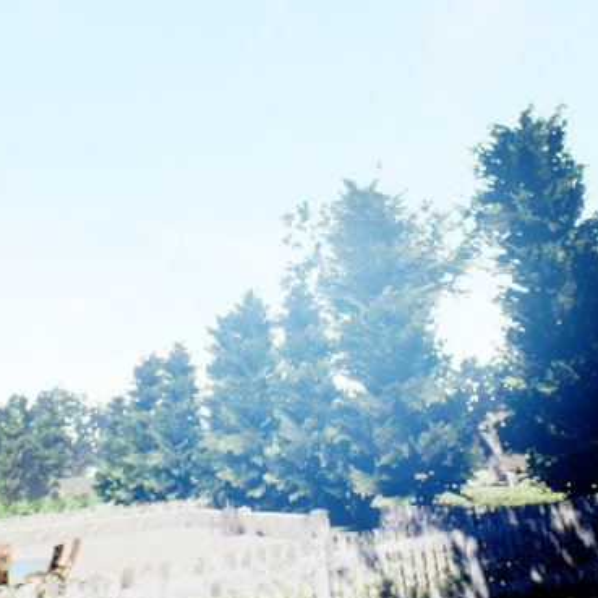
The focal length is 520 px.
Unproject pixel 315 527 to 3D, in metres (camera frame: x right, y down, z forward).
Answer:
(0.47, 7.47, 17.50)

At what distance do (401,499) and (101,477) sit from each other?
47389 mm

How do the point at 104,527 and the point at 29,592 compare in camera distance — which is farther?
the point at 104,527

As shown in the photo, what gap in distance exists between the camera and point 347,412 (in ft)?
66.4

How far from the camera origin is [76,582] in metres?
5.65

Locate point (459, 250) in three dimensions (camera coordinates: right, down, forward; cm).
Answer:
(1240, -385, 4124)

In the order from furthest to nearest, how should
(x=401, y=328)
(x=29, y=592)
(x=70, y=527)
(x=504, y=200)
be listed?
(x=70, y=527), (x=401, y=328), (x=504, y=200), (x=29, y=592)

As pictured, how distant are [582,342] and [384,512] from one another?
865 cm

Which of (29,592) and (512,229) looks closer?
(29,592)

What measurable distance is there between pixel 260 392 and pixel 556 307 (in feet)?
54.8

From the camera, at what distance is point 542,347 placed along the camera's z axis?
1524cm

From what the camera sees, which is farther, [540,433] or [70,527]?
[70,527]

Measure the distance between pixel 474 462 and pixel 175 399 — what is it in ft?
82.4

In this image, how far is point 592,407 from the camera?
13576 mm

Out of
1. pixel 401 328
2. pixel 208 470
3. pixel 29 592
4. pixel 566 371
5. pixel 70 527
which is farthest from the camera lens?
pixel 208 470

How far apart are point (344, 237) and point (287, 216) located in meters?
18.2

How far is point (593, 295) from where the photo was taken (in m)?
13.5

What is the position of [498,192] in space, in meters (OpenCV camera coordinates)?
(6.16, -3.35, 16.45)

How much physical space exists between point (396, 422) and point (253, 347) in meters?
11.5

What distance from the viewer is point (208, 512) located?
1046 inches

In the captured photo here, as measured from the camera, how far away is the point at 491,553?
27.7ft

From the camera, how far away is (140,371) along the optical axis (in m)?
45.8

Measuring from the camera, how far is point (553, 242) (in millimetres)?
15131
